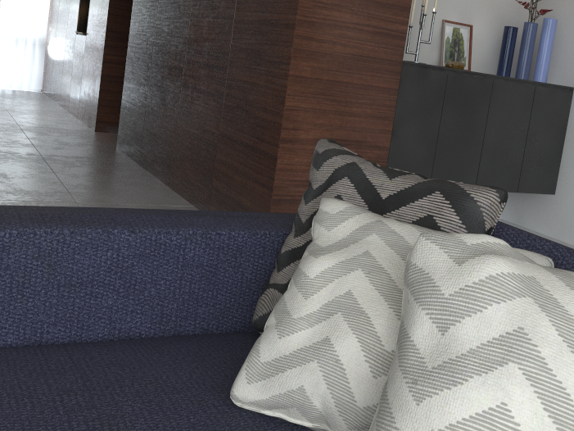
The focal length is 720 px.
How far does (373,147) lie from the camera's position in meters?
3.22

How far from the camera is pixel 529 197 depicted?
13.3ft

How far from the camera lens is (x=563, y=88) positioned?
3.71 m

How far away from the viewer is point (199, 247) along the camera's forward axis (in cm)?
140

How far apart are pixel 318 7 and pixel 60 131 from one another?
3.67 metres

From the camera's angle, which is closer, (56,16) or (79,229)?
(79,229)

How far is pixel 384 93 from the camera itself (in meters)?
3.17

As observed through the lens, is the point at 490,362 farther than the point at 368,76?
No

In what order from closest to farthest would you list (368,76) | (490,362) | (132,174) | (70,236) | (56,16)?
(490,362) < (70,236) < (368,76) < (132,174) < (56,16)

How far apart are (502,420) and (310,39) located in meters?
2.34

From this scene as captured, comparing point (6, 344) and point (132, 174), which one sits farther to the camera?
point (132, 174)

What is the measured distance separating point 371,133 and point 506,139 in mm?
836

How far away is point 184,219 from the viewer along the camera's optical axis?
143 centimetres

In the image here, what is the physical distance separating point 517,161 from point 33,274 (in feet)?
9.52

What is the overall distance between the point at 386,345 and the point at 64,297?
60 centimetres

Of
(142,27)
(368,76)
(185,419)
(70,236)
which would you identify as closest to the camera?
(185,419)

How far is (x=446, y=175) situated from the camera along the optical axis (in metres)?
3.48

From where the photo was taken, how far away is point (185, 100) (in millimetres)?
4126

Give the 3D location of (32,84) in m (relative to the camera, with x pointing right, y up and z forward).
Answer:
(-3.22, 1.65, 9.18)

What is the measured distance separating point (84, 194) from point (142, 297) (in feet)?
8.56

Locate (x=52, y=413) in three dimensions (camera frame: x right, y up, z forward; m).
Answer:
(-0.32, -0.27, 1.03)

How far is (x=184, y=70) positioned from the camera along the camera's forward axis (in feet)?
13.7

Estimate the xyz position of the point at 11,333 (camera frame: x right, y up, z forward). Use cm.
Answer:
(-47, -20, 129)
